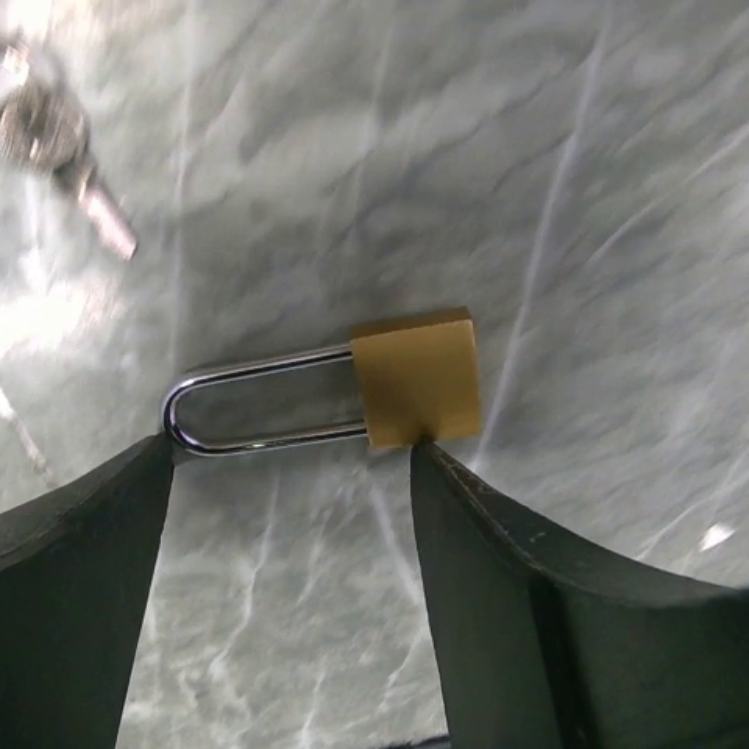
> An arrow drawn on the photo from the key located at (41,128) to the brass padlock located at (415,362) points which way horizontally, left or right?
right
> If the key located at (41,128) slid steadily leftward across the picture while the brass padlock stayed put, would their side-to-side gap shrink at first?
no
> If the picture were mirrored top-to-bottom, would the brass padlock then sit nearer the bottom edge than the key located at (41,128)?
no
